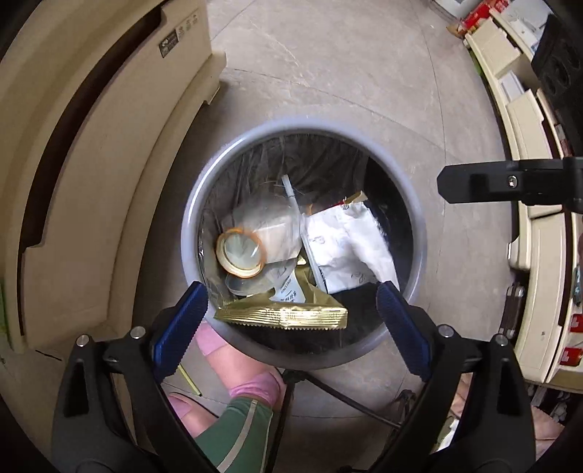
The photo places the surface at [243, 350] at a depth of 16.7cm.
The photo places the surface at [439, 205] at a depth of 51.2cm.
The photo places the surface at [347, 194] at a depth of 28.0cm.
